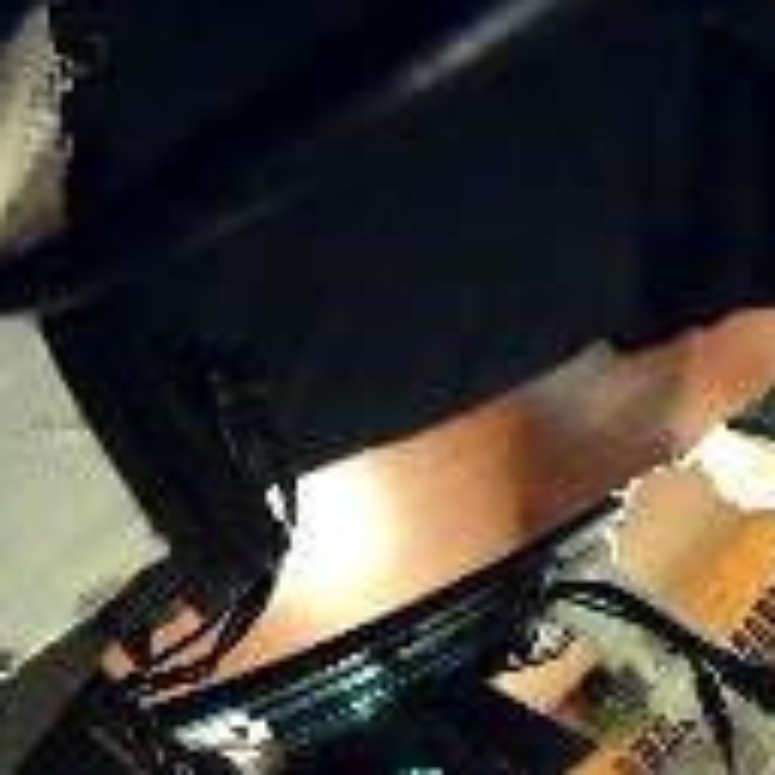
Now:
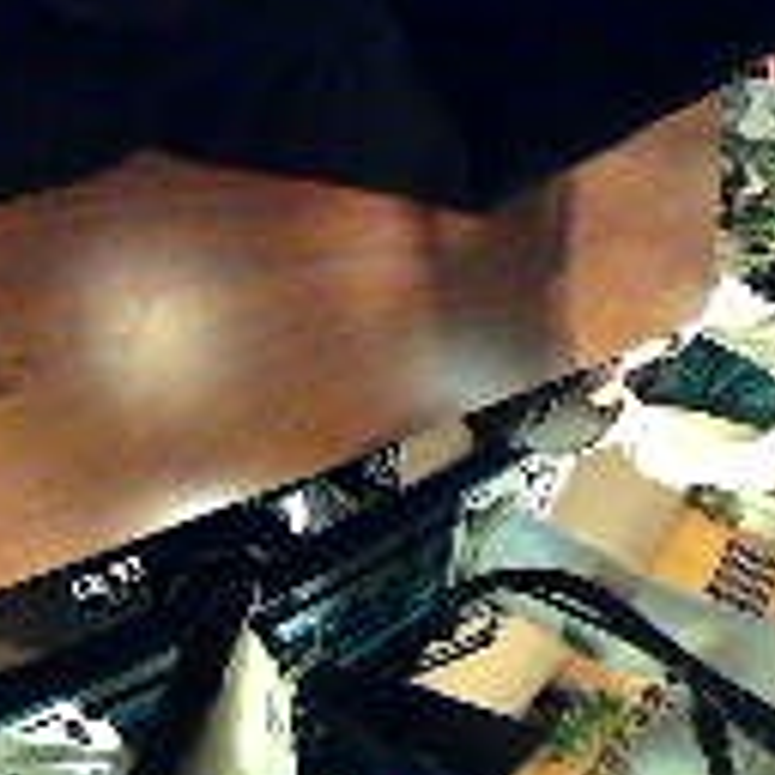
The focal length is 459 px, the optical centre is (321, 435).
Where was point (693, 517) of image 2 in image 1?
[763, 518]
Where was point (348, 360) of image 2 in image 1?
[504, 503]
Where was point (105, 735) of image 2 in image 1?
[259, 730]
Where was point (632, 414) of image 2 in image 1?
[716, 440]
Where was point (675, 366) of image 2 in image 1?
[762, 400]
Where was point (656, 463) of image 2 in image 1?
[732, 487]
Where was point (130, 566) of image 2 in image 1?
hidden
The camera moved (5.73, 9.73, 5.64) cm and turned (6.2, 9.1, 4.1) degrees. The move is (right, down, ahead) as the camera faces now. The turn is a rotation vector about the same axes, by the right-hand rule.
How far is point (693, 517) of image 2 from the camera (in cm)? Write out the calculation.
Match in image 1: (763, 518)
Lens distortion: too large to triangulate
Depth by eye ≈ 470.0 cm
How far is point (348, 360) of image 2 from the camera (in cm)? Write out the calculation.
Match in image 1: (504, 503)
Lens distortion: too large to triangulate
Depth by eye ≈ 21.1 cm
